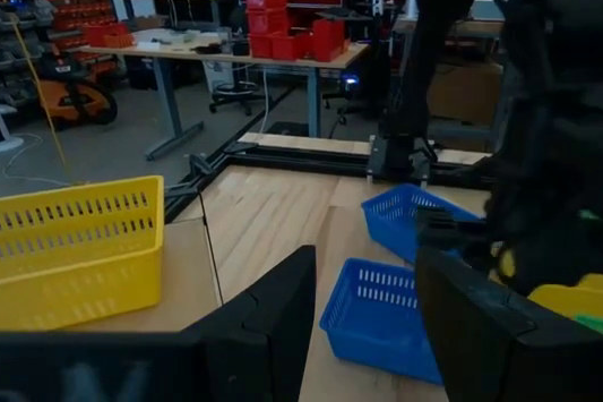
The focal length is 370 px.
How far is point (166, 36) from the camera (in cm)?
264.9
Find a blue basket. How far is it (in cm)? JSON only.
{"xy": [372, 326], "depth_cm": 42.8}
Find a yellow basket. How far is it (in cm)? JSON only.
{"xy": [68, 242], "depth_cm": 31.8}
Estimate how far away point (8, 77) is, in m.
3.239
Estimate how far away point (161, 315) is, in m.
0.262
